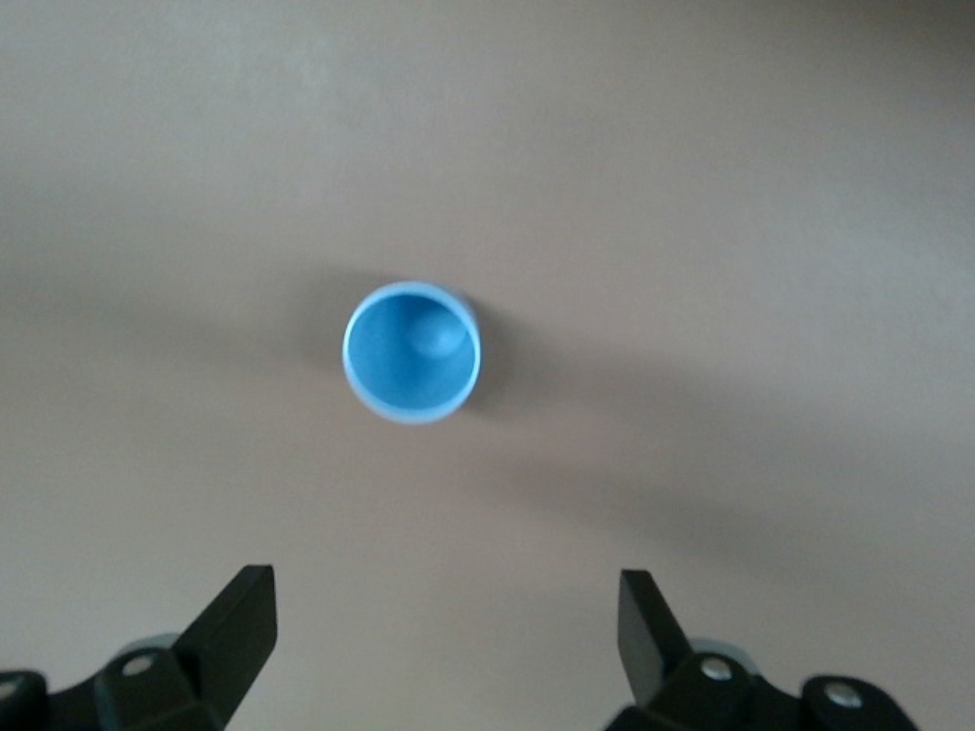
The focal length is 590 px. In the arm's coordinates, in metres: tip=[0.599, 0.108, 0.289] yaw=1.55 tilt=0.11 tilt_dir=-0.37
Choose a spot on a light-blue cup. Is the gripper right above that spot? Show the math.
Light-blue cup: pixel (412, 346)
Spot straight below the gripper: (487, 363)
Gap right in the picture ≈ -0.055 m
Gap up in the picture ≈ 0.014 m
Picture right, in the arm's axes = (cos(yaw), sin(yaw)) = (cos(1.55), sin(1.55)) = (0.021, 1.000)
Picture up, in the arm's axes = (-sin(yaw), cos(yaw)) = (-1.000, 0.021)
Move = gap right × picture right + gap up × picture up = -0.055 × (0.021, 1.000) + 0.014 × (-1.000, 0.021) = (-0.015, -0.055) m
New position = tip + move = (0.599, 0.108) + (-0.015, -0.055) = (0.584, 0.053) m
Length of the move = √((-0.015)² + (-0.055)²) = 0.057 m
Lined up (within 0.02 m)? 0.057 ≥ 0.02, so no
